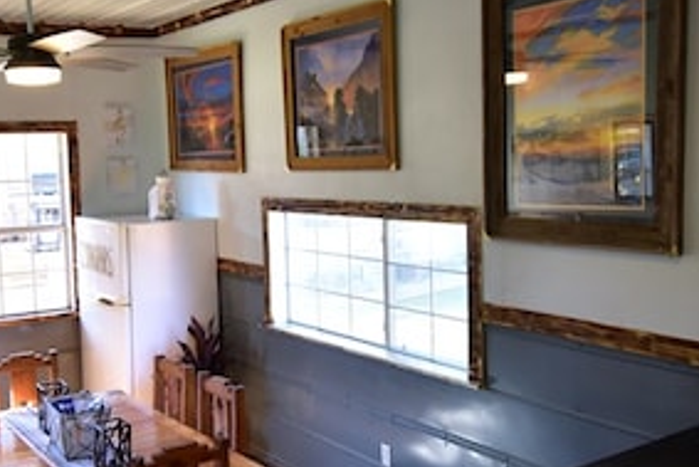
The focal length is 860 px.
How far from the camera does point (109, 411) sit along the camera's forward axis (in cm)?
348

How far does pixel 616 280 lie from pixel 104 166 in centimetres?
373

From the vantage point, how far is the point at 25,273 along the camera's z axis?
5.47m

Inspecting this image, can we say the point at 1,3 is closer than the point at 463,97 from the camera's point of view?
No

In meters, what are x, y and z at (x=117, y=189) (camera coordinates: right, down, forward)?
(-1.58, -0.30, 5.75)

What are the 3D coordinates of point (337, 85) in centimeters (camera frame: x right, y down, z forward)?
(-7, -72, 419)

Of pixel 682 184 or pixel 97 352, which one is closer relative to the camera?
pixel 682 184

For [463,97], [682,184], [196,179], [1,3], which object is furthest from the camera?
[196,179]

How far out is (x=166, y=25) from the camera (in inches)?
219

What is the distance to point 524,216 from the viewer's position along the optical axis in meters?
3.32

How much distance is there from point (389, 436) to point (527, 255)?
4.01ft

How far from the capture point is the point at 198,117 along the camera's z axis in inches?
209

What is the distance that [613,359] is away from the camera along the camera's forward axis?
306 cm

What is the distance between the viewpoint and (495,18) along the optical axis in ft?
11.0

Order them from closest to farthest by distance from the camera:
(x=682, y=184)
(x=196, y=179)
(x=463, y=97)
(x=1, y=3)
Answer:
1. (x=682, y=184)
2. (x=463, y=97)
3. (x=1, y=3)
4. (x=196, y=179)

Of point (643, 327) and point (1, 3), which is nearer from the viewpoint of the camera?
point (643, 327)

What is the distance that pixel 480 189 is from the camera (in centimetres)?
351

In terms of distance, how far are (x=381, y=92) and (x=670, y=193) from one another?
4.89ft

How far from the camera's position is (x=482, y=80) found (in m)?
3.42

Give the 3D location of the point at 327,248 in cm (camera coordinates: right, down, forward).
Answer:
(-12, 8, 452)

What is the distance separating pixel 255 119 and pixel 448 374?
75.1 inches

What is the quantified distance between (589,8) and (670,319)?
1.08 m

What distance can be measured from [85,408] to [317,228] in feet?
5.52
